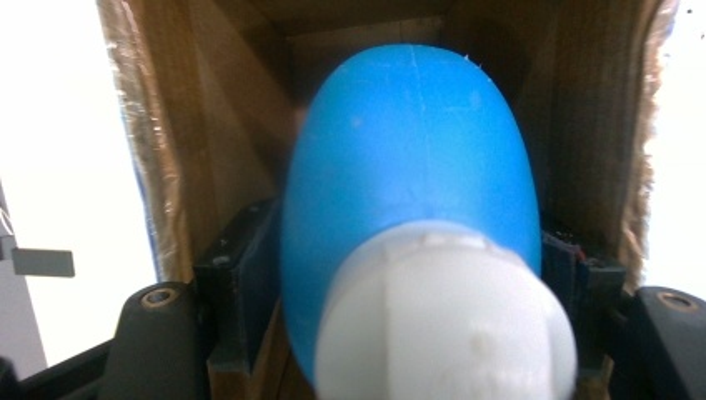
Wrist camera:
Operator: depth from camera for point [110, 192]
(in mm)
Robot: ~257 millimetres
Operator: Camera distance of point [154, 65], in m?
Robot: ~0.072 metres
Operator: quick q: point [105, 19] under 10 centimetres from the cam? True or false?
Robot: true
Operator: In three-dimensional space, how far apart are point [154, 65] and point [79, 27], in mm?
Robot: ~213 millimetres
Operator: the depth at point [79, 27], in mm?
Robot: ~221 millimetres
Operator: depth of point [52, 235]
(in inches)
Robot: ~10.5 inches
